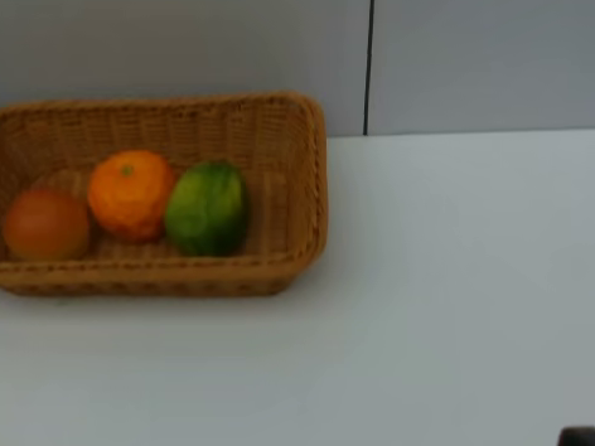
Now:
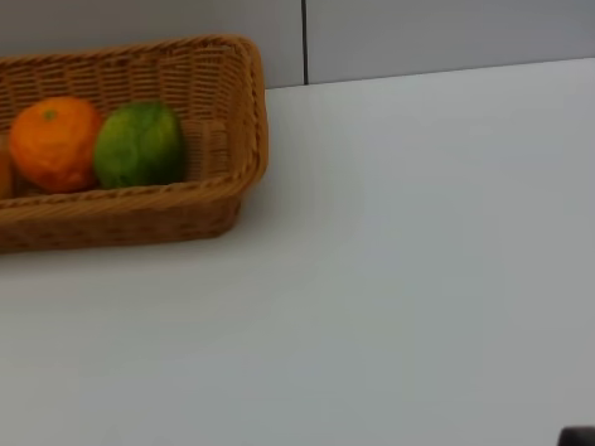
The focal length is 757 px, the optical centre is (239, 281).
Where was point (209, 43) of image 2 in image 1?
[276, 101]
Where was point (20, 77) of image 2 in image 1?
[99, 122]
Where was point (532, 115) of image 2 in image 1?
[582, 188]
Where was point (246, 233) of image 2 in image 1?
[300, 293]
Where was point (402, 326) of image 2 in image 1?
[440, 404]
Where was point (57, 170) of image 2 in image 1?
[131, 225]
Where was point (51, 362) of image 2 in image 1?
[120, 409]
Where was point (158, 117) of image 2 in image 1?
[226, 185]
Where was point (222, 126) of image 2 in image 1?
[283, 180]
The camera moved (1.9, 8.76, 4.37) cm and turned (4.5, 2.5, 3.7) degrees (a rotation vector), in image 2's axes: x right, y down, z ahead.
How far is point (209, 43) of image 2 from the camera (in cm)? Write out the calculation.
Match in image 1: (276, 101)
Lens distortion: small
Corrected for the turn = (276, 101) rotated by (-4.5, -2.5, -3.7) degrees = (233, 162)
Disparity in y = 162 - 43 = 119 px
Pixels from centre = 162 - 281 = -119 px
Depth = (focal length · move down - pixels from centre · move ahead) / disparity = (757 · 8.76 - (-119) · 4.37) / 119 = (6631.32 - (-520.03)) / 119 = 7151.35 / 119 = 60.1 cm
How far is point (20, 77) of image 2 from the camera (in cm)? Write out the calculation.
Match in image 1: (99, 122)
Lens distortion: small
Corrected for the turn = (99, 122) rotated by (-4.5, -2.5, -3.7) degrees = (59, 192)
Disparity in y = 192 - 77 = 115 px
Pixels from centre = 192 - 281 = -89 px
Depth = (focal length · move down - pixels from centre · move ahead) / disparity = (757 · 8.76 - (-89) · 4.37) / 115 = (6631.32 - (-388.93)) / 115 = 7020.25 / 115 = 61.0 cm
